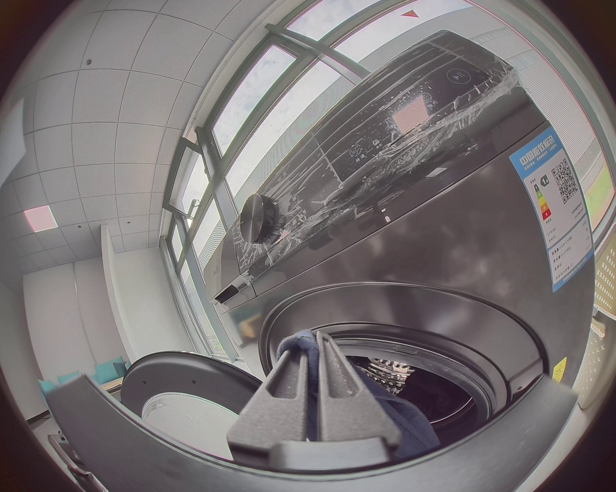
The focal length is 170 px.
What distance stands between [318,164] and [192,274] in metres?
2.866

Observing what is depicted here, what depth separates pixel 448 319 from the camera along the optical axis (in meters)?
0.105

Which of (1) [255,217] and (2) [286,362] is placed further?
(1) [255,217]

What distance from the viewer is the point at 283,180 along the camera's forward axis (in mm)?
173

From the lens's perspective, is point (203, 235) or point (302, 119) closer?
point (302, 119)

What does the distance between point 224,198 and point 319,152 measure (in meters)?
1.615

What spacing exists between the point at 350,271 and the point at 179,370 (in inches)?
14.38

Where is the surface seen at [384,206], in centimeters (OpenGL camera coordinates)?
(5.7, 2.9, -11.6)

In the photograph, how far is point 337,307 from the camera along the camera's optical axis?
166mm

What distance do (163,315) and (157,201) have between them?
221.5cm

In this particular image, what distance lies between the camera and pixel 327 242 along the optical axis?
14.9 cm

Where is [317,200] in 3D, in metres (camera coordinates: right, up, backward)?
(0.008, 0.040, -0.143)

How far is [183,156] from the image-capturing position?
5.552 feet

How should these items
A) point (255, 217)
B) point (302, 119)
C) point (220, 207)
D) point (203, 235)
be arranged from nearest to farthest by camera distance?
point (255, 217) → point (302, 119) → point (220, 207) → point (203, 235)

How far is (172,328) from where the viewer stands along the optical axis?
254.4cm

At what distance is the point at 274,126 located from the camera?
1.132m

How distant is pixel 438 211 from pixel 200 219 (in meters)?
2.492

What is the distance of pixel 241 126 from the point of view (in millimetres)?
1292

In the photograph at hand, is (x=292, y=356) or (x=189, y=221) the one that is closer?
(x=292, y=356)

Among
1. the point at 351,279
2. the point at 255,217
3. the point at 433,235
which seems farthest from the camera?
the point at 255,217

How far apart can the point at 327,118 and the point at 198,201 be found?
2.385 m

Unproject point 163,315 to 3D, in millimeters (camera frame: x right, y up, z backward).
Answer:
(-2895, -1399, -2527)

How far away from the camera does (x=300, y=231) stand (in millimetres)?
159
